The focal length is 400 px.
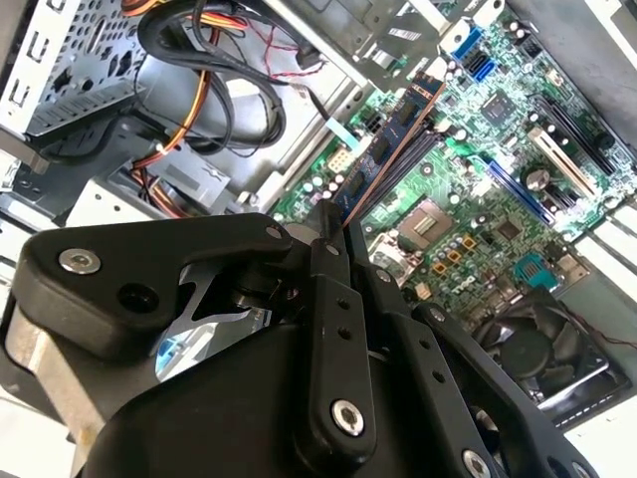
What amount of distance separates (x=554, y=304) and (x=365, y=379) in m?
0.316

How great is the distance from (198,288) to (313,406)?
0.146ft

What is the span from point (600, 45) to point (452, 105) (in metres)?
0.103

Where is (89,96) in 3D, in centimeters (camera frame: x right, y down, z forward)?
(-14.2, -8.8, 24.3)

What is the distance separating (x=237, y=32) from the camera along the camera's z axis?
29.5 centimetres

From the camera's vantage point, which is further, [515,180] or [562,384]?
[515,180]

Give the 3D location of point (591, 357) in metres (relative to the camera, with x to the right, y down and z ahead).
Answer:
(0.195, 0.084, 0.277)

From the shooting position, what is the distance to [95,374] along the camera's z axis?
0.208ft

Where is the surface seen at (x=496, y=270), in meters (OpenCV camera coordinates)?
(0.181, 0.032, 0.397)

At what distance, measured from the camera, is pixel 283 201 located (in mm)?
358

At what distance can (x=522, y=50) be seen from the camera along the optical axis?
28.8cm

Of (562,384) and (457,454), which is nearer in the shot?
(457,454)

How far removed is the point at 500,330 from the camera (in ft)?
1.165

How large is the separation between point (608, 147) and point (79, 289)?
393 mm

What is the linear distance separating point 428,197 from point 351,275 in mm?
254

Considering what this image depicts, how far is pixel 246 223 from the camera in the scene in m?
0.107

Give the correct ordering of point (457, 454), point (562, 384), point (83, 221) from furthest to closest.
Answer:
point (562, 384), point (83, 221), point (457, 454)

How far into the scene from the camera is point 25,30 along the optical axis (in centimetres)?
15.3

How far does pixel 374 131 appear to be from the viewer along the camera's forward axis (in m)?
0.315

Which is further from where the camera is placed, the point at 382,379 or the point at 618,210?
the point at 618,210

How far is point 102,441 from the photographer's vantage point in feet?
0.167

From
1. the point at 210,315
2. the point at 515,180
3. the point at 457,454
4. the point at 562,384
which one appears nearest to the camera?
the point at 457,454

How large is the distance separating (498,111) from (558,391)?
219 millimetres
